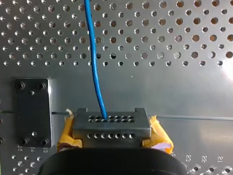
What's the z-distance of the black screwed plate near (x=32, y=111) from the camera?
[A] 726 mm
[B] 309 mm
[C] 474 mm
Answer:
[B] 309 mm
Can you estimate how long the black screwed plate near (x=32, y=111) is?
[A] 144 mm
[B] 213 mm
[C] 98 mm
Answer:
[C] 98 mm
